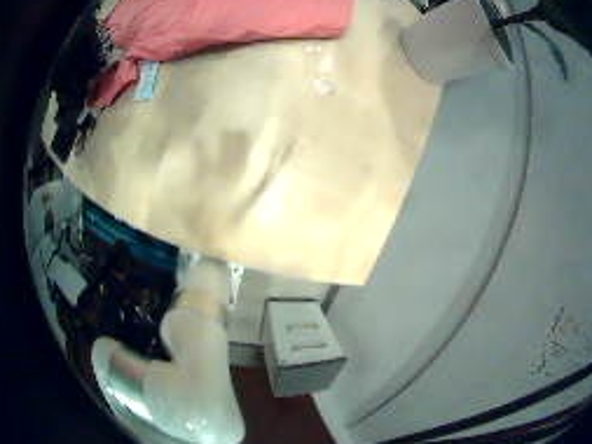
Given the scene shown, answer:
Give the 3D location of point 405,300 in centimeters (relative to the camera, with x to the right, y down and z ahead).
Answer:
(49.4, 39.3, 69.6)

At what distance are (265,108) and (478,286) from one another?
2.784ft

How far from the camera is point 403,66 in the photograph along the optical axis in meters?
0.239

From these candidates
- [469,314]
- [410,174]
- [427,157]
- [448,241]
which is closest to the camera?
[410,174]

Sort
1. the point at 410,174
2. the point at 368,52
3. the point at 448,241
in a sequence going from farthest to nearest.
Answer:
the point at 448,241 → the point at 410,174 → the point at 368,52

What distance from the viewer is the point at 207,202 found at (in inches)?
11.16

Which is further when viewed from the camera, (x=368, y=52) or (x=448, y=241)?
(x=448, y=241)

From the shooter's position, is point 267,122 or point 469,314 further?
point 469,314

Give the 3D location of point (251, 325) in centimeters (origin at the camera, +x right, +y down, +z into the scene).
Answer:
(-37.6, 81.3, 130.6)

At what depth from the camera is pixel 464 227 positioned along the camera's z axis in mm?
498

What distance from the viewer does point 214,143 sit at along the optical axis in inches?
10.00

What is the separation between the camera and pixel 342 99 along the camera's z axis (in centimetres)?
25.6

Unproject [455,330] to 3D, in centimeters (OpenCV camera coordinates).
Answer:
(57.6, 46.6, 44.6)

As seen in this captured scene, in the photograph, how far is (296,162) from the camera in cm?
28.6

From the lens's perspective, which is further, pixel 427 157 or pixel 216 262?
pixel 427 157

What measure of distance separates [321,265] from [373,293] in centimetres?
71.5

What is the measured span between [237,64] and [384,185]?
1.184 feet

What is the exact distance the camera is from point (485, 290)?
377mm

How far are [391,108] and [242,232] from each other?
0.380 meters

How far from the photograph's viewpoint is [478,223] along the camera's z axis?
44.4 centimetres

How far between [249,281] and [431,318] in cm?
104.4

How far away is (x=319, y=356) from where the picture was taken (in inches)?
33.48

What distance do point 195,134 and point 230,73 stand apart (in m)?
0.110
